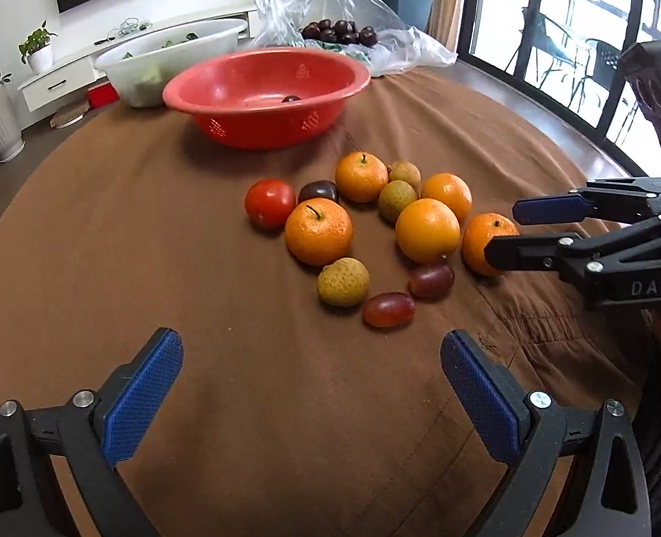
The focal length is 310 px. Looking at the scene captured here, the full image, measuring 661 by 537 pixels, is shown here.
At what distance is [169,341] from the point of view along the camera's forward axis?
0.295 feet

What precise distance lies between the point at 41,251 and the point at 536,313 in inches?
13.07

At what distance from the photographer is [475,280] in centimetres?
17.3

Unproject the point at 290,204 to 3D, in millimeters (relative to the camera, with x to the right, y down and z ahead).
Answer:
(-26, -41, 201)

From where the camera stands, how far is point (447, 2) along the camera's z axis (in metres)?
1.727

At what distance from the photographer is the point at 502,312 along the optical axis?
0.156 meters

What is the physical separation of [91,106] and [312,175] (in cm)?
238.4

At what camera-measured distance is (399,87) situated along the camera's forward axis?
0.333 m

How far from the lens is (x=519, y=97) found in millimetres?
1785

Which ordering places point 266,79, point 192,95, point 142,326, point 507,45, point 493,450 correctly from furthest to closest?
point 507,45, point 266,79, point 192,95, point 142,326, point 493,450

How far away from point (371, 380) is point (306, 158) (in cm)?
18.9

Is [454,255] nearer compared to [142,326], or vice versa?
[142,326]

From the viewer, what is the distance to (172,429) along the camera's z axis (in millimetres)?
121

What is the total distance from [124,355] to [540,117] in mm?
2346

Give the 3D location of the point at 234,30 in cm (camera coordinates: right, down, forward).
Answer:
(-11.8, -29.8, 29.9)

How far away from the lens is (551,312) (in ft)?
0.504

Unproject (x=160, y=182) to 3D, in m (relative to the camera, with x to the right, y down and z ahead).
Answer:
(-0.146, -0.072, 0.235)

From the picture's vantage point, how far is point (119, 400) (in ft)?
0.193

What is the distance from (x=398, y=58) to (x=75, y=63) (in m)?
2.192

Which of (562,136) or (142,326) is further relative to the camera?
(562,136)

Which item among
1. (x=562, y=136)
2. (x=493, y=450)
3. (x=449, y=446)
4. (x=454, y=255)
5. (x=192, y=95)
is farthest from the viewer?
(x=562, y=136)

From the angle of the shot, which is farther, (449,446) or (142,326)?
(142,326)

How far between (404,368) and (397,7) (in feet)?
8.515
